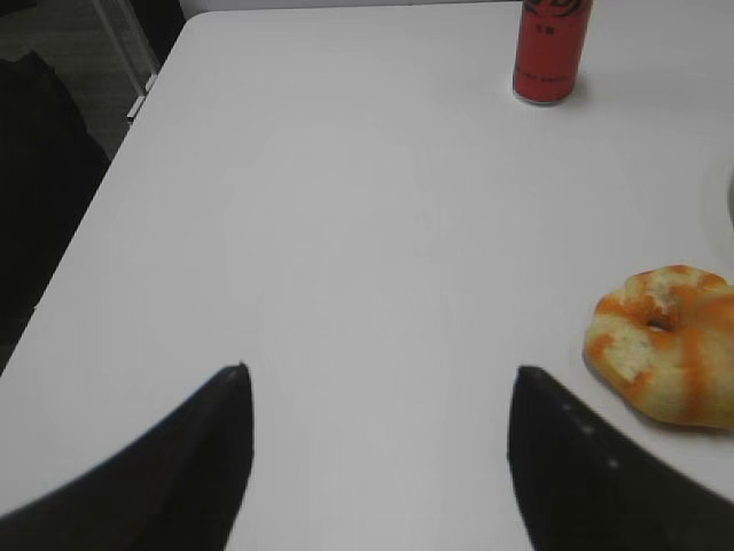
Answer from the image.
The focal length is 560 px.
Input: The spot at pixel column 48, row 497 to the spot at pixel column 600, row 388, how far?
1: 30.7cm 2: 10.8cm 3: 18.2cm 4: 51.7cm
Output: 1: 30.7cm
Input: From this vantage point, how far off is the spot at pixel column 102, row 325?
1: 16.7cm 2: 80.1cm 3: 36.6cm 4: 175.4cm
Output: 3: 36.6cm
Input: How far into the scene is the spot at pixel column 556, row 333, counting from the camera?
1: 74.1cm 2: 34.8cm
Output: 2: 34.8cm
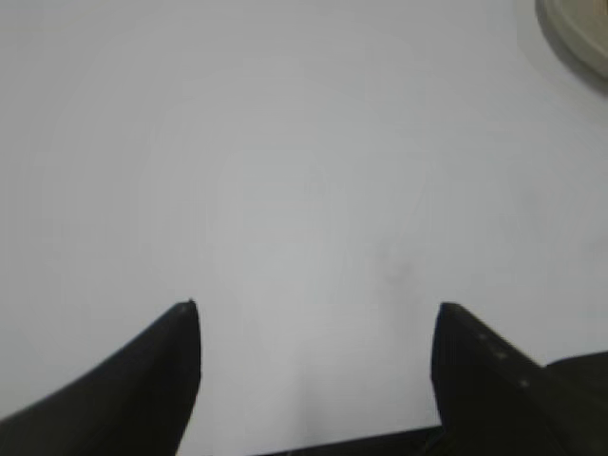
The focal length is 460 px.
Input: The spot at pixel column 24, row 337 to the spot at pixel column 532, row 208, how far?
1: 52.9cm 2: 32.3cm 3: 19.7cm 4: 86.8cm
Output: 2: 32.3cm
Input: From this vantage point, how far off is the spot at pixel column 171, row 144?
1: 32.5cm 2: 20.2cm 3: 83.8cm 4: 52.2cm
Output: 1: 32.5cm
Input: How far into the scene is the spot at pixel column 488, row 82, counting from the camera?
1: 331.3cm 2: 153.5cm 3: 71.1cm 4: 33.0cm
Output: 4: 33.0cm
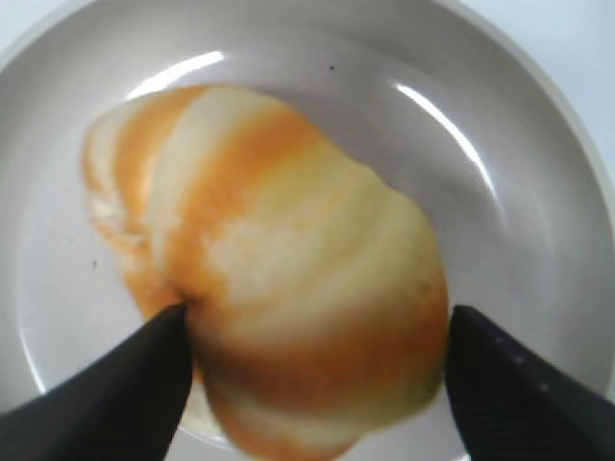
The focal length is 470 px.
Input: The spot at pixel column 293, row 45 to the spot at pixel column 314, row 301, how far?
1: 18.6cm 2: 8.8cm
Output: 2: 8.8cm
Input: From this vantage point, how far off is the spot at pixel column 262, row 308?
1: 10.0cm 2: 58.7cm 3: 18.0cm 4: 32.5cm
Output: 1: 10.0cm
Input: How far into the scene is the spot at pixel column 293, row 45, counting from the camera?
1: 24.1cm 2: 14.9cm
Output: 2: 14.9cm
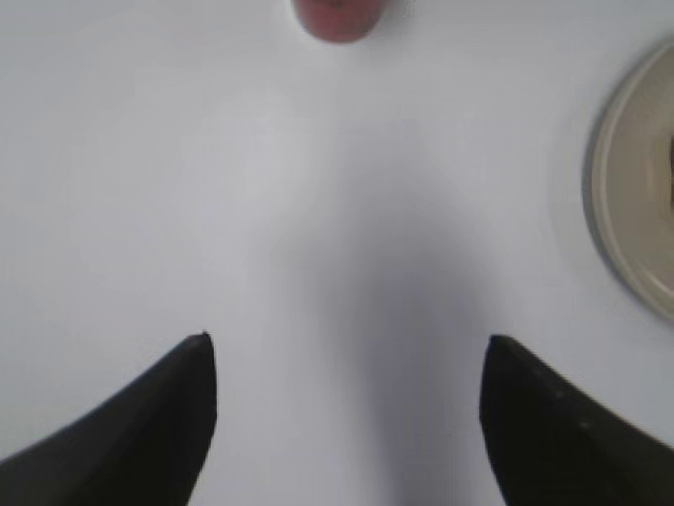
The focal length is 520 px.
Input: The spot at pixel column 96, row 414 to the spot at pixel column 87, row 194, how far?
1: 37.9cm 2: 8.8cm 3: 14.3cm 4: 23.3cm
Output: 4: 23.3cm
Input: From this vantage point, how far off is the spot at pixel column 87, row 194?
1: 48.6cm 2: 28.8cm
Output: 2: 28.8cm
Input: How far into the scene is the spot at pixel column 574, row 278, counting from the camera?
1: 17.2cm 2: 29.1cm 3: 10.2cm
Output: 2: 29.1cm
